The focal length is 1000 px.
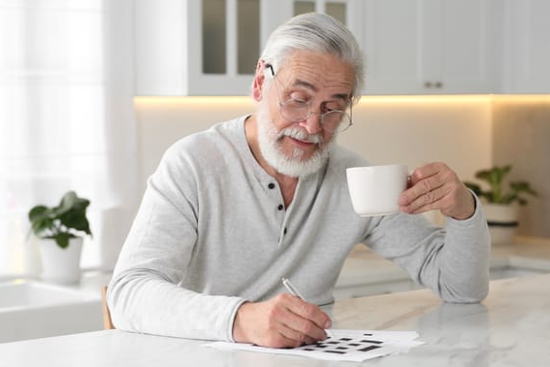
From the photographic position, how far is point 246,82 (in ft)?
11.6

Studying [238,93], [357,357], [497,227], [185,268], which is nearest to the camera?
[357,357]

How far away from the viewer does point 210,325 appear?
165cm

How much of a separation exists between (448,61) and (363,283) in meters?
1.14

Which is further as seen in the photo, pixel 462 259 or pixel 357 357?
pixel 462 259

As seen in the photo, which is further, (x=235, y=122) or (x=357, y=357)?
(x=235, y=122)

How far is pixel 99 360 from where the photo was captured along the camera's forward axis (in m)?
1.53

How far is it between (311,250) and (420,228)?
250mm

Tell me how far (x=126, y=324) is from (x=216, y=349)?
0.78 feet

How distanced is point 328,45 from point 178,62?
1479 millimetres

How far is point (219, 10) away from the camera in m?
3.47

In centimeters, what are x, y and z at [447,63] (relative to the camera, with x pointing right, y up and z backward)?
(71, 49, -411)

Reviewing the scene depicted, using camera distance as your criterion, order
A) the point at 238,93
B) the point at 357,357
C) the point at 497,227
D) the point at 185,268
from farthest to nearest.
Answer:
the point at 497,227 → the point at 238,93 → the point at 185,268 → the point at 357,357

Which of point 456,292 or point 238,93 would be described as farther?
point 238,93

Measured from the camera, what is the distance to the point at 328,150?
7.11 ft

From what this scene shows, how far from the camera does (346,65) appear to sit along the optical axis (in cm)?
206

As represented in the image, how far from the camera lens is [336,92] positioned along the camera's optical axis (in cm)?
205

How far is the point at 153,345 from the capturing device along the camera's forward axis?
1.64m

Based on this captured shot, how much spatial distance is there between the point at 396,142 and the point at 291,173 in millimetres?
2271

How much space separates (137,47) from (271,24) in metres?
0.48

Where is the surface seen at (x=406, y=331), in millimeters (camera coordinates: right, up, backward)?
(230, -258, -1748)

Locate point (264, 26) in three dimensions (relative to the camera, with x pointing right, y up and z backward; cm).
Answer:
(-4, 56, -356)

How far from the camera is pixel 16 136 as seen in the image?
11.1ft
